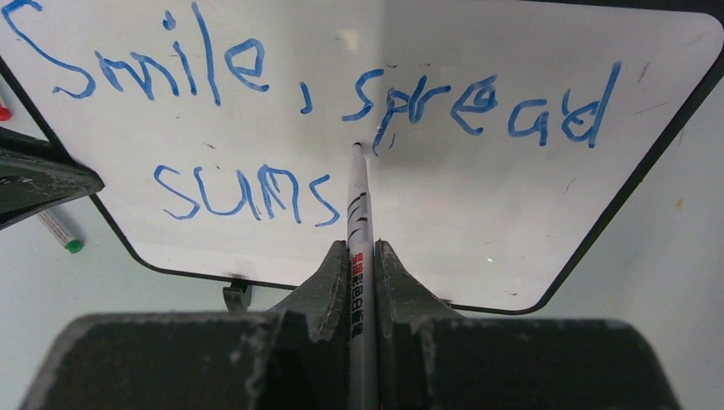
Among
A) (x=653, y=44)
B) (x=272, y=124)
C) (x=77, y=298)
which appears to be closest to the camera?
(x=653, y=44)

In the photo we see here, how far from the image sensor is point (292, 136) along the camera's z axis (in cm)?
17.3

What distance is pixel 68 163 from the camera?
206mm

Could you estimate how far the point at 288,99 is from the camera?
0.523 ft

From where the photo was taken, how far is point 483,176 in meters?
0.177

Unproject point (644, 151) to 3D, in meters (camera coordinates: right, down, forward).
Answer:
(0.121, -0.024, 0.157)

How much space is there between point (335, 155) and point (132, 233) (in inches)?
6.69

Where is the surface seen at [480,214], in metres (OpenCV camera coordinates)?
(0.061, 0.004, 0.196)

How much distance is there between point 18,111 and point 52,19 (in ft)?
0.747

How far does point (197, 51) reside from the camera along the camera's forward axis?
149 millimetres

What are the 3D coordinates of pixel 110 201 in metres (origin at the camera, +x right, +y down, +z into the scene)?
(-0.161, -0.004, 0.229)

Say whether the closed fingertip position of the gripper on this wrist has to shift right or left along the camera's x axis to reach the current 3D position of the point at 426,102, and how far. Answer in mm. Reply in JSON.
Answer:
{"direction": "right", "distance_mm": 26}

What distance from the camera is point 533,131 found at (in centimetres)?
15.6

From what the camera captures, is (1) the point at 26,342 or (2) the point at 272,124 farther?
(1) the point at 26,342

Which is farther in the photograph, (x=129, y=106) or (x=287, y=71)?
(x=129, y=106)

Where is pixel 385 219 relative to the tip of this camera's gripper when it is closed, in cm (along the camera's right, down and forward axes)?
(1.2, -1.0, 5.8)

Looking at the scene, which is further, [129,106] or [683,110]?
[129,106]

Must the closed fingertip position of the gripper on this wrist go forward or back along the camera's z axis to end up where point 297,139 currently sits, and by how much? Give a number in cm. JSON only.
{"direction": "forward", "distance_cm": 2.5}

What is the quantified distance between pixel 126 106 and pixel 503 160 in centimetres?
17.9

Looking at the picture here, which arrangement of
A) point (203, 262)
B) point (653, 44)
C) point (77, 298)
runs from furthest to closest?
point (77, 298) > point (203, 262) > point (653, 44)

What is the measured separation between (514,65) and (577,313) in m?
0.230

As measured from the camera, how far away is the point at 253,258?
253 mm

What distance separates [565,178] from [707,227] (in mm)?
208

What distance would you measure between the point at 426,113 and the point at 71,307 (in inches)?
13.01

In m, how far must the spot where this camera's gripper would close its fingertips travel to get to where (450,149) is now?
0.062

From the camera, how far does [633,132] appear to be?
15.1 cm

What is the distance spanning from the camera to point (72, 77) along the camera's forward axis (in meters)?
0.165
